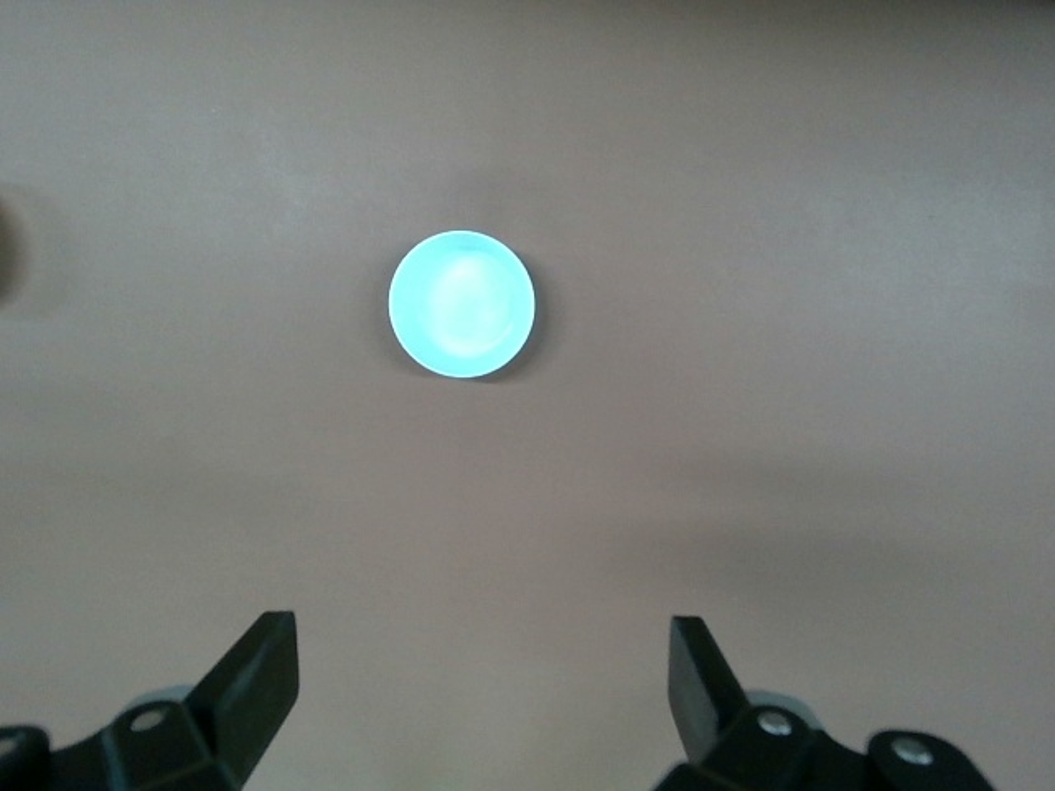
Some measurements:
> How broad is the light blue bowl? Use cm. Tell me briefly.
roughly 12.2 cm
